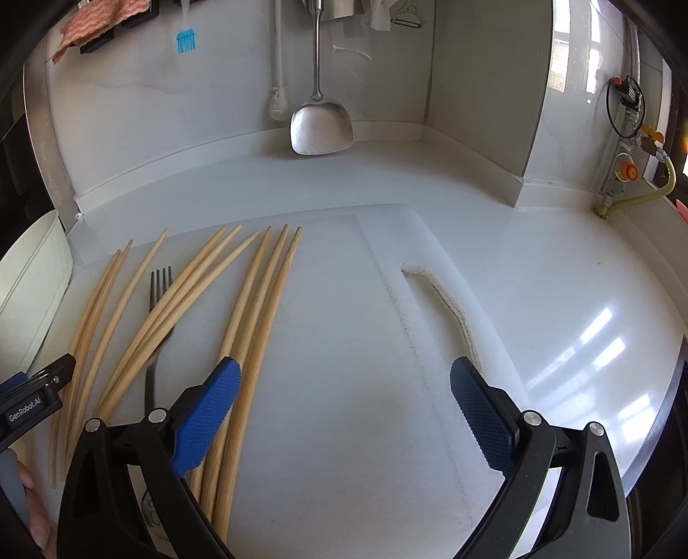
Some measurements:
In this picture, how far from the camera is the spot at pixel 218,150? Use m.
about 0.372 m

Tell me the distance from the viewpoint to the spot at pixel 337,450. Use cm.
about 10.6 cm

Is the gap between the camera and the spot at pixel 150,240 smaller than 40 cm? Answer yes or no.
yes

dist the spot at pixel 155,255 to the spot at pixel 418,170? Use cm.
about 34.5 cm

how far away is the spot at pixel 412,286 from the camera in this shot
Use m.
about 0.177 m

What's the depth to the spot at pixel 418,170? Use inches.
about 13.4 in

